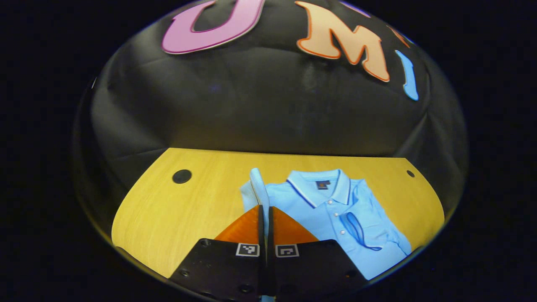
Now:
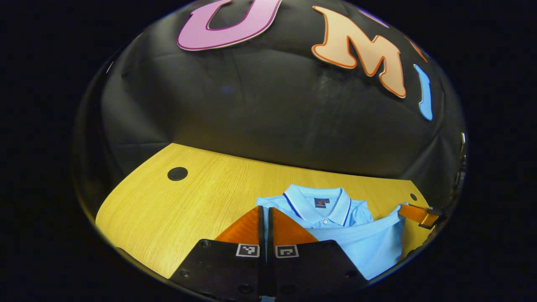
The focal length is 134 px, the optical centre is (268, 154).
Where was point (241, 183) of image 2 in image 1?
[246, 176]
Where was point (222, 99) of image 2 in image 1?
[215, 98]
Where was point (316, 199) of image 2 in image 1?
[317, 182]
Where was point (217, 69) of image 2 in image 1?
[207, 70]
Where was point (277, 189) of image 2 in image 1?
[280, 177]
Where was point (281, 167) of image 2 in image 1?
[280, 156]
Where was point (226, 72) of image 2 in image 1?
[216, 72]
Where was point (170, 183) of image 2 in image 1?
[176, 186]
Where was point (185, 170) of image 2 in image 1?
[189, 172]
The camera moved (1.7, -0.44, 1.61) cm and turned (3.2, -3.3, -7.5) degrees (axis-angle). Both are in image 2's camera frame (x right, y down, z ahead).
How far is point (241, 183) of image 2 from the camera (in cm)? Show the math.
Match in image 1: (246, 176)
Lens distortion: too large to triangulate
Depth ≈ 27.4 cm
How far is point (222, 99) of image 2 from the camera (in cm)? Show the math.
Match in image 1: (215, 98)
Lens distortion: too large to triangulate
Depth ≈ 27.2 cm
